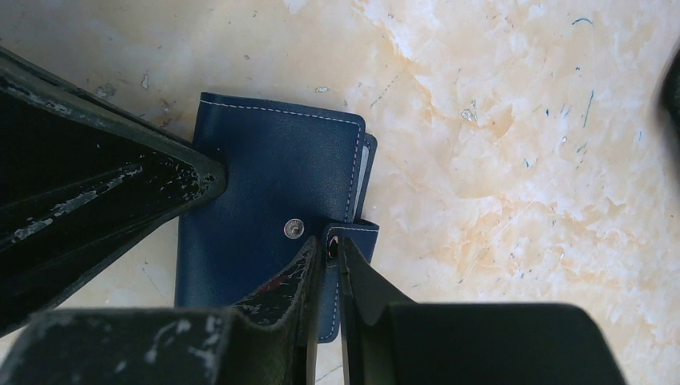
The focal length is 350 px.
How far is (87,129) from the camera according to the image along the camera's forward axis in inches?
3.48

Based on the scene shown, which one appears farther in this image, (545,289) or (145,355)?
(545,289)

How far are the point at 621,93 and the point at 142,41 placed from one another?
294 millimetres

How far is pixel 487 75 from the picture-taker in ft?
0.634

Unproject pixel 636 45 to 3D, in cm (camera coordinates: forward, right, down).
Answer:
(23.6, 20.4, -10.3)

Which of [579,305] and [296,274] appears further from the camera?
[579,305]

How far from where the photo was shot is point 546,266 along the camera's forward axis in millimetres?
247

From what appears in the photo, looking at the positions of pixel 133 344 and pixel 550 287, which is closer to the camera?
pixel 133 344

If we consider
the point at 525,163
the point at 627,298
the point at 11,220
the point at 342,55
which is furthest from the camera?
the point at 627,298

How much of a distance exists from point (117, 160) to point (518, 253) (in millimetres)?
232

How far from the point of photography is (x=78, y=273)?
9.6 centimetres

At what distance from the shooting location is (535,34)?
0.200 m

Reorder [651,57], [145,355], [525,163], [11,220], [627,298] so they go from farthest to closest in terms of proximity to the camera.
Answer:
1. [627,298]
2. [651,57]
3. [525,163]
4. [11,220]
5. [145,355]

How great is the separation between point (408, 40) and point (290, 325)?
15.1 centimetres

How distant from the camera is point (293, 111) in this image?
13.9cm

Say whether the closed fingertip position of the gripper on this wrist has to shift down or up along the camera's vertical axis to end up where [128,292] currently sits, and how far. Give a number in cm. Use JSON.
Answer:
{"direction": "down", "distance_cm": 2.1}

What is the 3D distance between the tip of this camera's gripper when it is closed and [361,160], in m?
0.039

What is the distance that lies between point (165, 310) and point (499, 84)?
0.689ft

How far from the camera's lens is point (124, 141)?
0.321ft

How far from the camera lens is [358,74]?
0.164 metres

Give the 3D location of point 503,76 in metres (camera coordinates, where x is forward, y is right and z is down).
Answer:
(0.198, 0.094, -0.068)

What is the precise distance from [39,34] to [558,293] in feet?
1.078

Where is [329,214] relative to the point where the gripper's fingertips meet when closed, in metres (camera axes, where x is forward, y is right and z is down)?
(0.004, -0.001, -0.012)

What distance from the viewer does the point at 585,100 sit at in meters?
0.228

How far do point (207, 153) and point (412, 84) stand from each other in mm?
106

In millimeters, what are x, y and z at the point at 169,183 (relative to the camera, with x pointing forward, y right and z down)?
(116, -57, -4)

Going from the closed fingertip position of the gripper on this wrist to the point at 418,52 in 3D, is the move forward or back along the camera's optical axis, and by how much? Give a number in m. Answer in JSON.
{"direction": "forward", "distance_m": 0.025}
